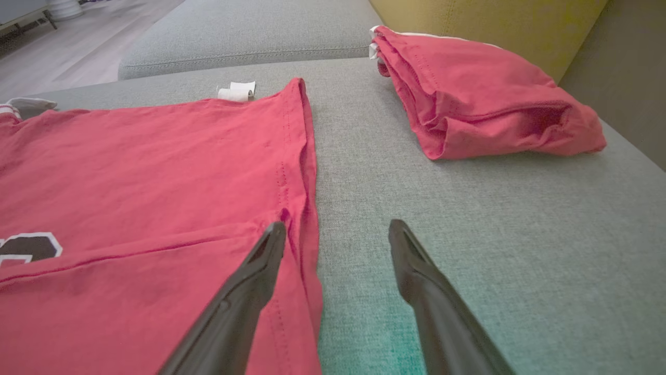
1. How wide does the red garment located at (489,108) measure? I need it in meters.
About 0.141 m
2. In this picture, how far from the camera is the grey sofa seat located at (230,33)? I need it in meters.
About 0.461 m
